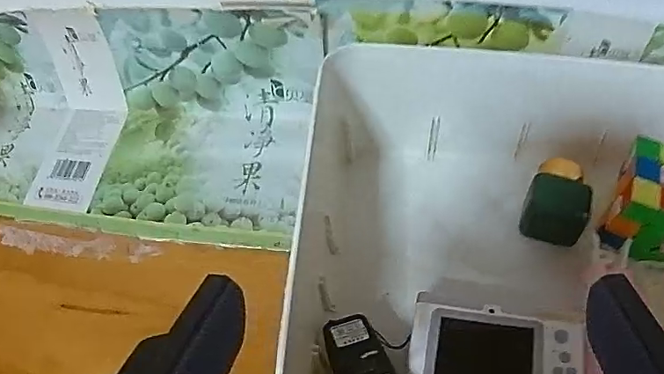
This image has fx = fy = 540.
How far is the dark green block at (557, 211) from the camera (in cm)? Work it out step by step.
True span ≈ 4.0 cm
Edges: (549, 242), (566, 178)
Span in the image = sqrt((566 - 549)^2 + (242 - 178)^2) = 66 px
Distance from the camera = focal length * true span / span in the image = 540 * 4.0 / 66 = 32.7 cm
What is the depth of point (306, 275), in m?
0.231
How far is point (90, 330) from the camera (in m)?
0.260
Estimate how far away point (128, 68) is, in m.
0.348
